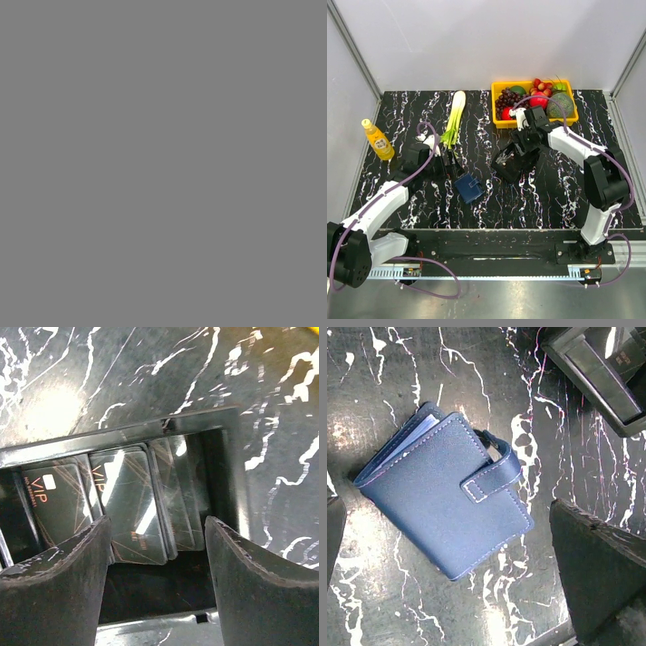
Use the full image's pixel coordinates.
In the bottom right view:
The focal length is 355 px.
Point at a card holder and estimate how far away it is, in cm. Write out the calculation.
Location: (445, 495)
Edges: (398, 431), (508, 540)
Apparent span = sqrt((508 - 398)^2 + (540 - 431)^2) = 155 px
True span ≈ 10.9 cm
Depth = focal length * true span / apparent span = 355 * 10.9 / 155 = 25.0 cm
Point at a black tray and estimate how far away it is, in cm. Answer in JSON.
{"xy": [607, 384], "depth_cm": 27.3}
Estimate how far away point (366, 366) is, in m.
0.222
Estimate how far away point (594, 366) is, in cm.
26.3
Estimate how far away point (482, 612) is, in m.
0.286
